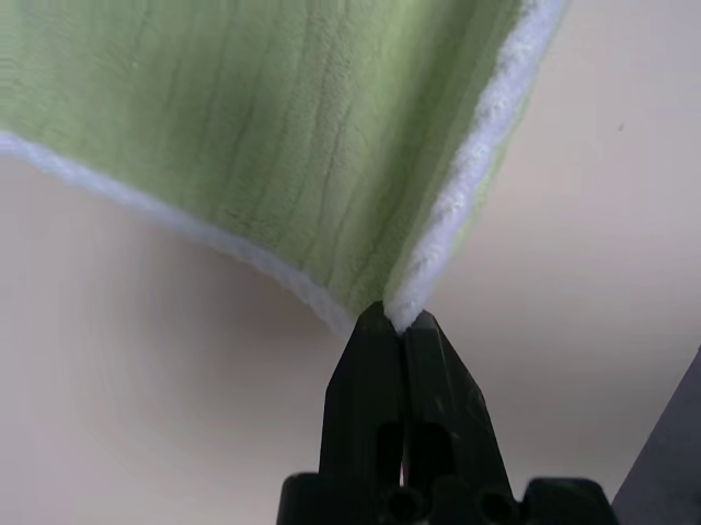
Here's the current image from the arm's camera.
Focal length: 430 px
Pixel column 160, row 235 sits 0.166 m from the camera.
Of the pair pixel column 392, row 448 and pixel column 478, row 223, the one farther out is pixel column 478, row 223.
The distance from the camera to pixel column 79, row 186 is 0.158 m.
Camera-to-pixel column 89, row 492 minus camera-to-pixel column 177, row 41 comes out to 0.075 m.
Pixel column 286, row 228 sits 0.138 m from the camera.
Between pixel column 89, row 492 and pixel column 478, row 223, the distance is 0.213 m.
